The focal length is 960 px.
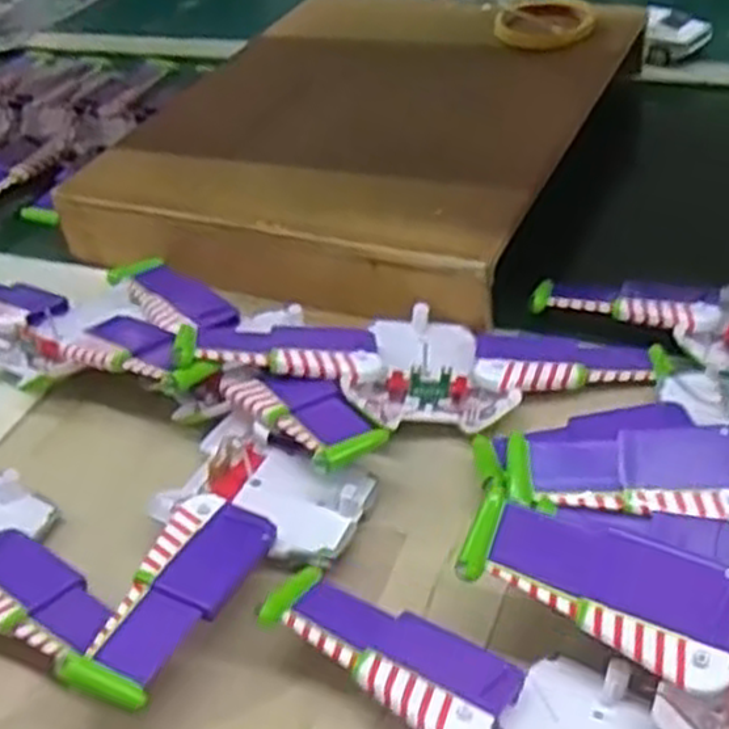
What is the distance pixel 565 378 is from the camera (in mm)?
569

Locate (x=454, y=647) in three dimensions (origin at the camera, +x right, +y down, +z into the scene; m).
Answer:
(0.040, 0.125, 0.426)

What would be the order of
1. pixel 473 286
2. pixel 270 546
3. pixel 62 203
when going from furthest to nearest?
1. pixel 62 203
2. pixel 473 286
3. pixel 270 546

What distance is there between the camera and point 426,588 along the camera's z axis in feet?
1.60

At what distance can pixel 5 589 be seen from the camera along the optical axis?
1.583ft

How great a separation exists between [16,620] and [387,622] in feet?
0.59

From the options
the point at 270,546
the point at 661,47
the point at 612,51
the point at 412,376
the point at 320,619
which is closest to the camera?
the point at 320,619

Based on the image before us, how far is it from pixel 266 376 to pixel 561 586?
224 millimetres

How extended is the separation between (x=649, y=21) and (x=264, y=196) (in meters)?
0.47

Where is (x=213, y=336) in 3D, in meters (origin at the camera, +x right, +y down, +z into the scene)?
(-0.102, -0.019, 0.653)

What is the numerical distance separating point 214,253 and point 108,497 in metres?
0.22

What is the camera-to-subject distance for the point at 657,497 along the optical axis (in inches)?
18.24

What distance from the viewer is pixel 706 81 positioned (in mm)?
899

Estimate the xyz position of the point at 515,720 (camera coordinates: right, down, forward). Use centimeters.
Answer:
(6.3, 14.9, 40.2)

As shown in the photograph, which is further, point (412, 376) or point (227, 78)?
point (227, 78)

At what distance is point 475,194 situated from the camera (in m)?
0.66

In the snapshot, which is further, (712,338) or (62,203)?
(62,203)

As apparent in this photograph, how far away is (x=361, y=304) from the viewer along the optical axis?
2.148ft

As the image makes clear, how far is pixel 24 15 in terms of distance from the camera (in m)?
1.36

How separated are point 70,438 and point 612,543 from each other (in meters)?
0.36

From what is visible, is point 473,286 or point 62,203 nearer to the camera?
point 473,286

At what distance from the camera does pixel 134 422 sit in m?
0.62

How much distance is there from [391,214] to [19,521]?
30.4 cm
